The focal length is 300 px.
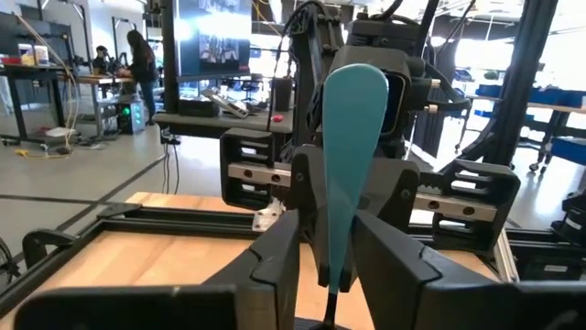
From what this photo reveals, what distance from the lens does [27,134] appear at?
366.1 cm

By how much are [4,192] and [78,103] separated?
1.781m

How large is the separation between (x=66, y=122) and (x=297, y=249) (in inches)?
196.07

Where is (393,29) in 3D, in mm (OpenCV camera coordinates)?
(74, -104, 222)

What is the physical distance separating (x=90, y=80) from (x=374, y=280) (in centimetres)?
476.0

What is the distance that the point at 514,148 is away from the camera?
0.519m

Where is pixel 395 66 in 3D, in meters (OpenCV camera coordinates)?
(0.059, -0.061, 0.176)

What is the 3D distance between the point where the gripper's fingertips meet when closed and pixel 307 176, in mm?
65

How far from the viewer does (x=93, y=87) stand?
12.770ft

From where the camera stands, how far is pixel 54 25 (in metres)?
3.756

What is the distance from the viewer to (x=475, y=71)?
4.207 m

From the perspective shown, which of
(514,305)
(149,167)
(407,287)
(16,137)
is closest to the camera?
(514,305)

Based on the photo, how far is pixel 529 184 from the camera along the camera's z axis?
3423mm

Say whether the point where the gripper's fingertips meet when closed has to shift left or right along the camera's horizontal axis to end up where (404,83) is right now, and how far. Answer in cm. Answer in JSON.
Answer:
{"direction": "right", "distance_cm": 5.4}

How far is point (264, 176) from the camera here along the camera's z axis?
7.93 inches

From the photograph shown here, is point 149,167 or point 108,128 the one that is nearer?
point 149,167

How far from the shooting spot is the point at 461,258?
56.0 cm

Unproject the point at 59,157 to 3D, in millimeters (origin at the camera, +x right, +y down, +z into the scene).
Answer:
(-2750, -127, 3407)

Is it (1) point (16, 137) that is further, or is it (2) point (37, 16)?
(2) point (37, 16)

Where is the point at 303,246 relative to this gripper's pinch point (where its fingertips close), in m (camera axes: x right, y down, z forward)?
(0.005, 0.128, 0.450)

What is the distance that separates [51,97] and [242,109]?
4.043 meters

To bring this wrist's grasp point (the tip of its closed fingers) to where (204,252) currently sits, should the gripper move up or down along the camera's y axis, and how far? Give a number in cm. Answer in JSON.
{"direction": "down", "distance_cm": 12.8}

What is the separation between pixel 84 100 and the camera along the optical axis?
4.069 m

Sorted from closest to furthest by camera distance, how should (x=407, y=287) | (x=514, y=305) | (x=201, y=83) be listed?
(x=514, y=305) → (x=407, y=287) → (x=201, y=83)

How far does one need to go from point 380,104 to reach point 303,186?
0.316ft

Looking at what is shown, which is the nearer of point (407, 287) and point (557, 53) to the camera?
point (407, 287)

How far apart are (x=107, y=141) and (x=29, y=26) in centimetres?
153.4
